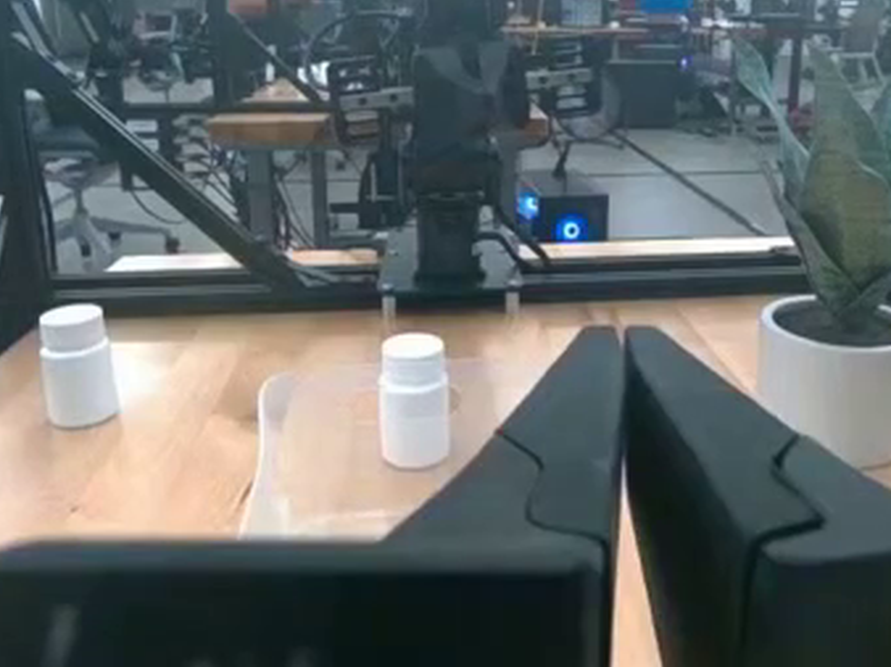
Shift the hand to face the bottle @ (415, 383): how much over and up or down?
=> About 8.3 centimetres left and 18.9 centimetres down.
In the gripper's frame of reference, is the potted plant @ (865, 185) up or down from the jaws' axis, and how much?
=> Shift 7.2 centimetres down.
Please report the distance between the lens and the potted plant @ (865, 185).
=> It's about 43.1 centimetres away.
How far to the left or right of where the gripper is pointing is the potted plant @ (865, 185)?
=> From here, 15.1 centimetres right.
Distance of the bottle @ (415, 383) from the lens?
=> It's about 47.7 centimetres away.
